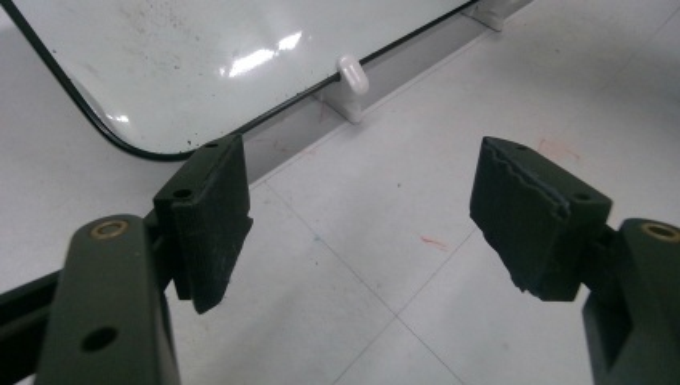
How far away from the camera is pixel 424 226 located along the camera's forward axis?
0.175m

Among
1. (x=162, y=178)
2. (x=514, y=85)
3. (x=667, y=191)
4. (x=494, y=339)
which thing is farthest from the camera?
(x=514, y=85)

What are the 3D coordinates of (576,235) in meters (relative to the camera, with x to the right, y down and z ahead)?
(0.052, 0.009, 0.075)

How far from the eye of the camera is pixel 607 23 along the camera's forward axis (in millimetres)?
316

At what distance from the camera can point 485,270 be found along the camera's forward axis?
165 millimetres

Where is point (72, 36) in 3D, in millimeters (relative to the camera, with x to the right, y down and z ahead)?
(-97, -57, 126)

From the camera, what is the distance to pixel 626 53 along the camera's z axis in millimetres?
291

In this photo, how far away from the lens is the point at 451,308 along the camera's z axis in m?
0.153

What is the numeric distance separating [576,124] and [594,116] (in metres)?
0.020

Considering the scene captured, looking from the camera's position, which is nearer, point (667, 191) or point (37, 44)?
point (37, 44)

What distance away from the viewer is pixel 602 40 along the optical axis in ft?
0.980

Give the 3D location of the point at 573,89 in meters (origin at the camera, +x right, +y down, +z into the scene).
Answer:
(0.174, -0.076, 0.255)

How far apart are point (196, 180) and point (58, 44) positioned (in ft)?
0.308

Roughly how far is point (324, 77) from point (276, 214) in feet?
0.247

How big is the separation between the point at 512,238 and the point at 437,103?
0.157m

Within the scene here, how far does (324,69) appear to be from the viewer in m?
0.182

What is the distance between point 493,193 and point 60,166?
7.85 inches

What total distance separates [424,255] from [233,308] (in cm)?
8.9

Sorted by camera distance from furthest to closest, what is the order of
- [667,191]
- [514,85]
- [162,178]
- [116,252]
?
[514,85] > [667,191] > [162,178] > [116,252]

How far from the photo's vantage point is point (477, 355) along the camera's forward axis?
5.63 inches

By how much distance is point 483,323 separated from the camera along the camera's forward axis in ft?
0.495

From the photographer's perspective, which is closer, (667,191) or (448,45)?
(667,191)

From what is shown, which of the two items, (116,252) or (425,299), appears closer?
(116,252)
